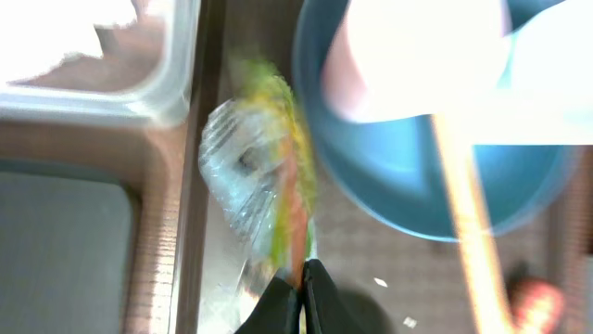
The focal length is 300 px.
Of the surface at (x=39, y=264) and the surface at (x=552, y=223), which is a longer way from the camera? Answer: surface at (x=552, y=223)
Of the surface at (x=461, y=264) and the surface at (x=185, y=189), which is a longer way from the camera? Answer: surface at (x=461, y=264)
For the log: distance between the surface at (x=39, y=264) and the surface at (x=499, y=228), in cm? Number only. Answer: 28.0
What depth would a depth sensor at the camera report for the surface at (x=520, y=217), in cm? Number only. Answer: 19.1
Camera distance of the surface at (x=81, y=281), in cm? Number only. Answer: 17.9
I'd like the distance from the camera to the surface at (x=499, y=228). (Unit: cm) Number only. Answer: 18.8
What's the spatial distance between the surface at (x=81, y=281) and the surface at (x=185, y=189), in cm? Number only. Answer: 8.1
